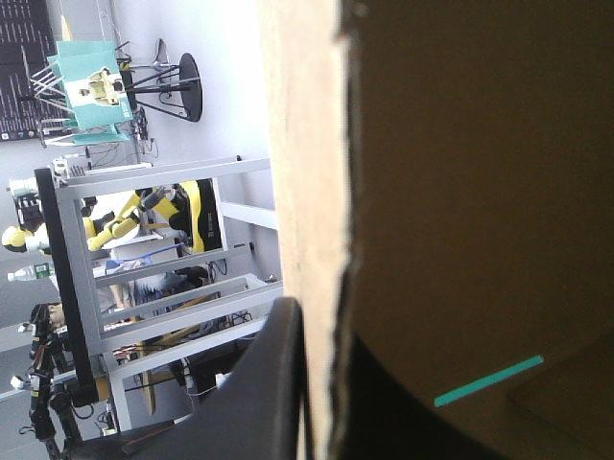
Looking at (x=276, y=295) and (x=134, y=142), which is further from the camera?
(x=134, y=142)

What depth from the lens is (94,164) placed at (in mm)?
5263

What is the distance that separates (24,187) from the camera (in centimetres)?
261.9

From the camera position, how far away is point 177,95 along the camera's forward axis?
392.1cm

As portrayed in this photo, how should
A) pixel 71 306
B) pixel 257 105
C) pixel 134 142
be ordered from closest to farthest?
pixel 71 306 → pixel 257 105 → pixel 134 142

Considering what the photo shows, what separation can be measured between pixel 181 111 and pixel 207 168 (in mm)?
2078

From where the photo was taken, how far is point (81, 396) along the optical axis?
5.730ft

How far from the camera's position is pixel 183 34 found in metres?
3.56

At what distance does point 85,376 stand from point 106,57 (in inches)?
89.93

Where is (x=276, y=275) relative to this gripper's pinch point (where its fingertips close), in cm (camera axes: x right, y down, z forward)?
(-16.2, 37.4, 266.3)

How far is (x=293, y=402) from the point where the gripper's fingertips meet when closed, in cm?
4.4

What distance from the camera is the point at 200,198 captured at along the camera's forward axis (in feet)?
11.13

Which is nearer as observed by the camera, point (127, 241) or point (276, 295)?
point (276, 295)

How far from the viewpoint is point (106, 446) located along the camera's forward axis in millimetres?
1636

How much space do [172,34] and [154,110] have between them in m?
1.01

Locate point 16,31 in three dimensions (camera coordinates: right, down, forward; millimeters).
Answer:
(-2844, -1744, 4749)

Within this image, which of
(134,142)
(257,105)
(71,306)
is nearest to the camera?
(71,306)

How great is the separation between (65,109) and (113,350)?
6.889 feet

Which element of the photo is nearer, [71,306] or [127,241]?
[71,306]

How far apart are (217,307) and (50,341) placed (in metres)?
0.80

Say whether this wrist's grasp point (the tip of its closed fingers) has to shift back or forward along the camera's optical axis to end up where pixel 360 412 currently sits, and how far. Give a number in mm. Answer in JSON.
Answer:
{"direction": "back", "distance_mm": 51}

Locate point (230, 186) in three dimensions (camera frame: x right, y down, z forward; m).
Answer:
(-0.505, -0.140, 3.264)

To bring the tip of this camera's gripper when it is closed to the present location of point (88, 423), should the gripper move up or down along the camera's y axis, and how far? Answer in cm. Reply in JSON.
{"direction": "down", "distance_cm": 83.9}

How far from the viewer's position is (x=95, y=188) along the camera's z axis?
5.809 feet

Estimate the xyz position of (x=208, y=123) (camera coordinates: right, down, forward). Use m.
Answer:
(-0.693, -0.609, 3.454)

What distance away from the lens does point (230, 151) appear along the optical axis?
3184mm

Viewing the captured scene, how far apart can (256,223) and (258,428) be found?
2.65 m
